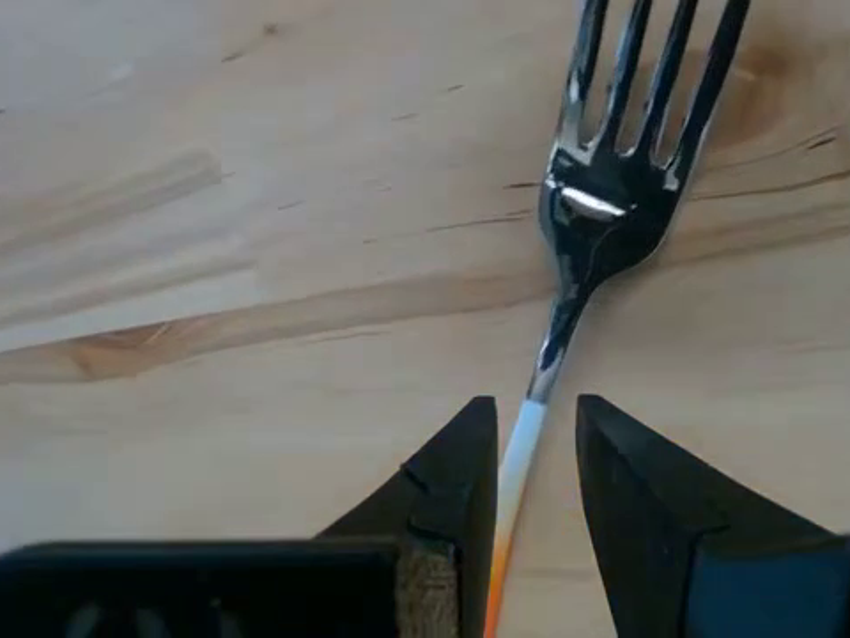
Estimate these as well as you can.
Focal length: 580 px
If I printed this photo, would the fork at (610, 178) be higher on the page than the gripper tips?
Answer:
Yes
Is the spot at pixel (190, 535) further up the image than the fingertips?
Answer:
No
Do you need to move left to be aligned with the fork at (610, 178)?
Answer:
No
